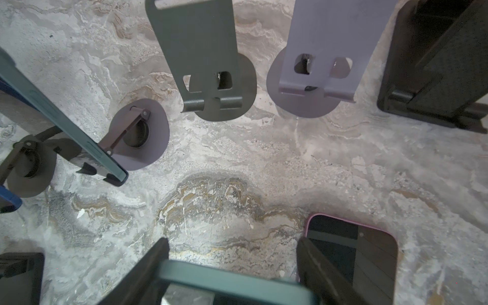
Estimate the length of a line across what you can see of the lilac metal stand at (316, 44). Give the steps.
Real size ≈ 6.2 cm
Edges: (289, 33), (366, 66)
Size in the image = √((366 - 289)² + (66 - 33)²) = 84 px
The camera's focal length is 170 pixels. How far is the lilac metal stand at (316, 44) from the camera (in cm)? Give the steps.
Distance from the camera = focal length · real size / size in the image = 170 · 6.2 / 84 = 12.5 cm
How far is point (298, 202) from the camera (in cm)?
17.0
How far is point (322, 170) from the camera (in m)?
0.171
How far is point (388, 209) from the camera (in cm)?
15.6
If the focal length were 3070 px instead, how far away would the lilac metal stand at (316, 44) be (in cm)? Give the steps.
Distance from the camera = focal length · real size / size in the image = 3070 · 6.2 / 84 = 226.6 cm
